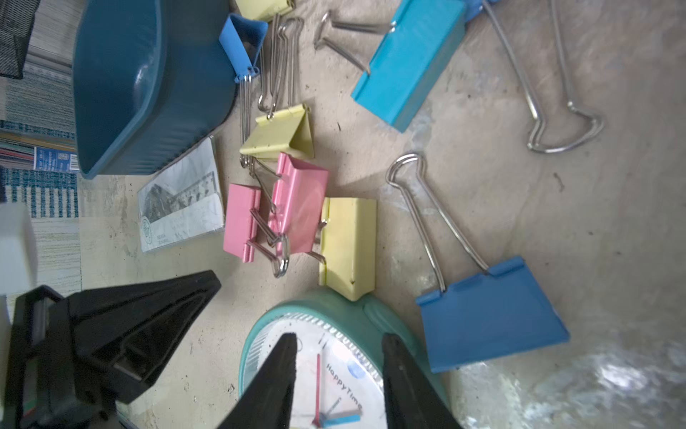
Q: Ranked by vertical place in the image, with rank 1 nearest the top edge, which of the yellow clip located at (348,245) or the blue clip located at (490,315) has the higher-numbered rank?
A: the blue clip
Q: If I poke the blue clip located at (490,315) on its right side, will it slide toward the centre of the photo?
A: yes
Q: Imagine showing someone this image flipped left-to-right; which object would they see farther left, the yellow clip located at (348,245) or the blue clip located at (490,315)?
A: the blue clip
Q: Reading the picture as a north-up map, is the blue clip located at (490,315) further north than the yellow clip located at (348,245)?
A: no
